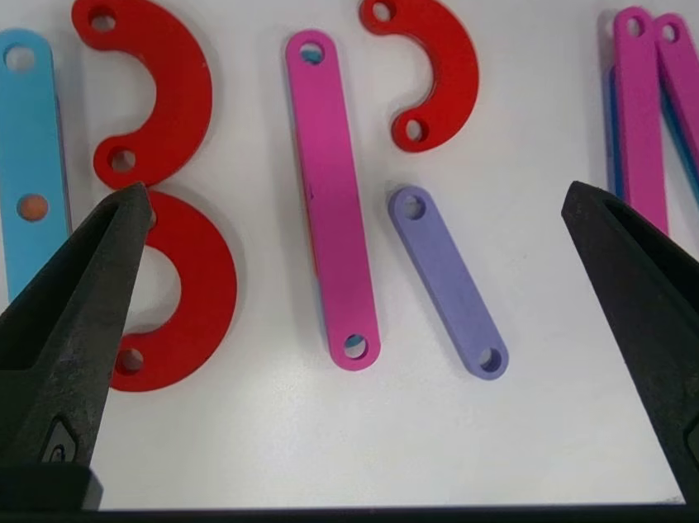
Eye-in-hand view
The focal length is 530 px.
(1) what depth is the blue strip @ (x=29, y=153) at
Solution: 7.0 inches.
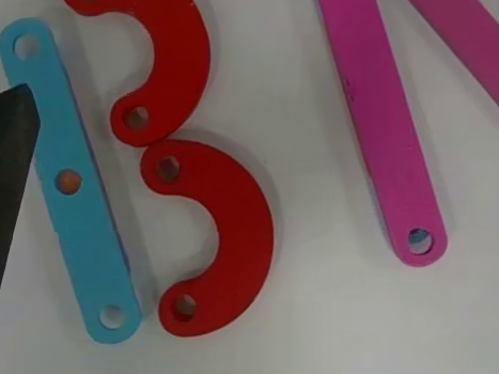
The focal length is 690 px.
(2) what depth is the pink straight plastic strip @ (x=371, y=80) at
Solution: 9.9 inches.
